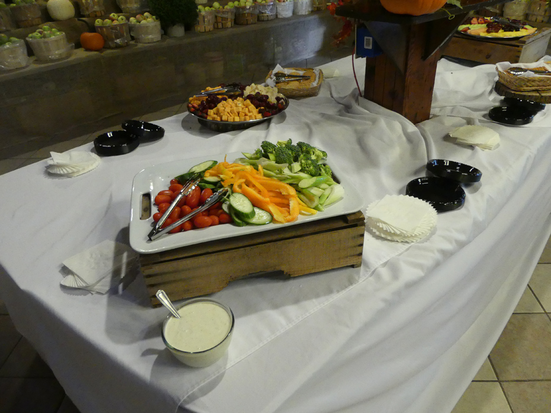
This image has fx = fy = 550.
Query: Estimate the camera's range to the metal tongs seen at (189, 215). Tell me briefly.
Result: The camera is 1.15 metres from the metal tongs seen at (189, 215).
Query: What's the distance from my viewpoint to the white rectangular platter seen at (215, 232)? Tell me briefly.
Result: Roughly 1.13 metres.
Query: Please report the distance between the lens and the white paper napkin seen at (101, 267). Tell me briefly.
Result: It's 1.24 metres away.
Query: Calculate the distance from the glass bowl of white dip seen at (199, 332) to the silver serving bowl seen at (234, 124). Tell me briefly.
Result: Close to 1.00 metres.
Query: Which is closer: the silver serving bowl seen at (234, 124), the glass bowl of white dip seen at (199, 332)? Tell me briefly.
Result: That would be the glass bowl of white dip.
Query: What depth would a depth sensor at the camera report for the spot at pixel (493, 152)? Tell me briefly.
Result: Close to 1.72 metres.
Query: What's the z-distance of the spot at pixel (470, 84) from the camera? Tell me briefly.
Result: 2.26 metres or so.
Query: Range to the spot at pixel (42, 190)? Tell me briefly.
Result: About 1.60 metres.
